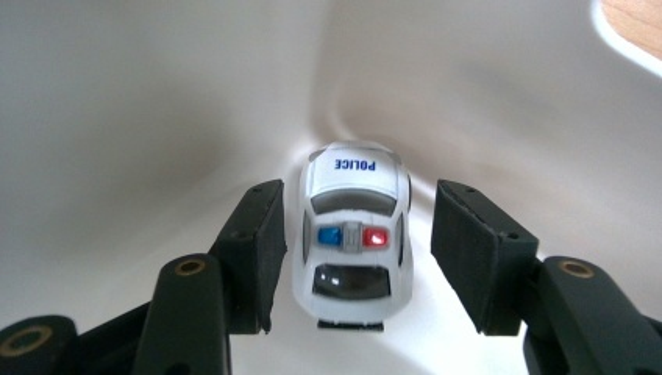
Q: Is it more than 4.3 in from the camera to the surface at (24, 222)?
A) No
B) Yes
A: B
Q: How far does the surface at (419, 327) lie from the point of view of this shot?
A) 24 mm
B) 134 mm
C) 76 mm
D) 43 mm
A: B
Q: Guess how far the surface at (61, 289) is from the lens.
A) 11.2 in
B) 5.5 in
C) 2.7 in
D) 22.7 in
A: B
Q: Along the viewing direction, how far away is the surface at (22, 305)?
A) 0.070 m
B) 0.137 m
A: B
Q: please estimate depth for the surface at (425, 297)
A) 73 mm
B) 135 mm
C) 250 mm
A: B
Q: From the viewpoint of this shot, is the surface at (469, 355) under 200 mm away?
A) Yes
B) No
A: A
